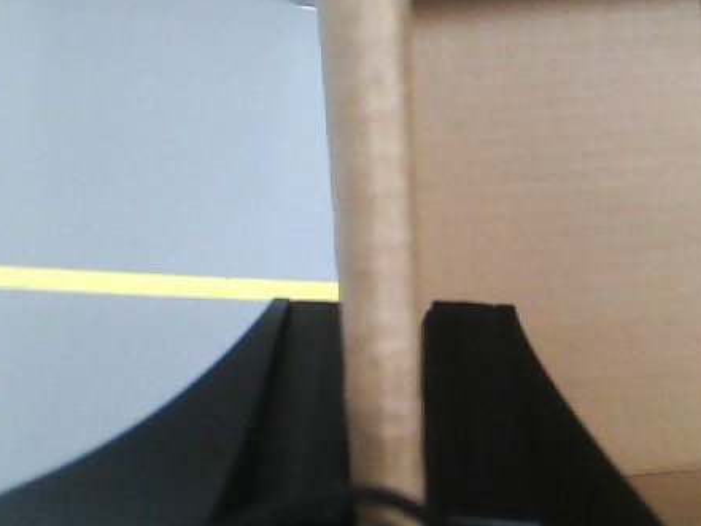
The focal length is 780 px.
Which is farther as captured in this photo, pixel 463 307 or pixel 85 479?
pixel 463 307

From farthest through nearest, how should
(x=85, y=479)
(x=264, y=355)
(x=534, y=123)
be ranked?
(x=534, y=123) → (x=264, y=355) → (x=85, y=479)

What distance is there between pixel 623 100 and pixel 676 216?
1.96 inches

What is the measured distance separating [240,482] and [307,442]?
1.3 centimetres

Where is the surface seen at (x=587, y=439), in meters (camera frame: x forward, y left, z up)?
(0.087, -0.026, -0.019)

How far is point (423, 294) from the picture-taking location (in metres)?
0.300

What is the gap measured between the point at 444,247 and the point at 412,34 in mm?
80

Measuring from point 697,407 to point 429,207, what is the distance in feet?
0.435

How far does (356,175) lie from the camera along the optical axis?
9.0 centimetres

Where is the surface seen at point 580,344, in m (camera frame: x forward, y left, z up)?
(0.305, -0.089, -0.031)

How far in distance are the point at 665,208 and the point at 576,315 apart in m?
0.054

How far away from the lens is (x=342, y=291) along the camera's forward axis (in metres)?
0.095

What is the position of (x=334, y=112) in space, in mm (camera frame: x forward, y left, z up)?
(88, 2, 17)

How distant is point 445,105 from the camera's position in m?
0.290

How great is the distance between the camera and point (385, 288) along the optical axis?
0.092 m

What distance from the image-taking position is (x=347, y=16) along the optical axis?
0.088 m

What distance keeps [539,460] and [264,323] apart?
0.042 m

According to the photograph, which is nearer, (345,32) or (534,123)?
(345,32)

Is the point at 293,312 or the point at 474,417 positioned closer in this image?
the point at 474,417

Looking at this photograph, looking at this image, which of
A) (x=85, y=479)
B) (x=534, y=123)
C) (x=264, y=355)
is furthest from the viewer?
(x=534, y=123)

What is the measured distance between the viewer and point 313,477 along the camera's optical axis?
8.5 cm

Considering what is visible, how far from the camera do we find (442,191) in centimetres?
29.3

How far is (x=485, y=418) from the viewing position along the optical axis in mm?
88
